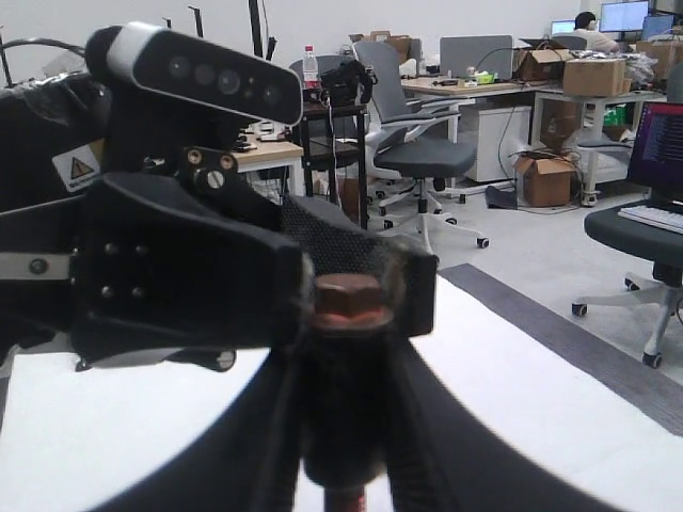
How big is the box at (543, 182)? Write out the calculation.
True size ≈ 30.9 cm
Edge pixels: (542, 206), (546, 159)
Apparent size = √((546 - 542)² + (206 - 159)²) = 47 px
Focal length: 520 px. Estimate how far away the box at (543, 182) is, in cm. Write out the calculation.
Depth = focal length × true size / apparent size = 520 × 30.9 / 47 = 341.9 cm
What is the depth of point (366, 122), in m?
2.51
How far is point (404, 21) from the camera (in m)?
4.11
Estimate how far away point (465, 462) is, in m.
0.07
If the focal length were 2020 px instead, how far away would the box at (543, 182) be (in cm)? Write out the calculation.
Depth = focal length × true size / apparent size = 2020 × 30.9 / 47 = 1328.0 cm
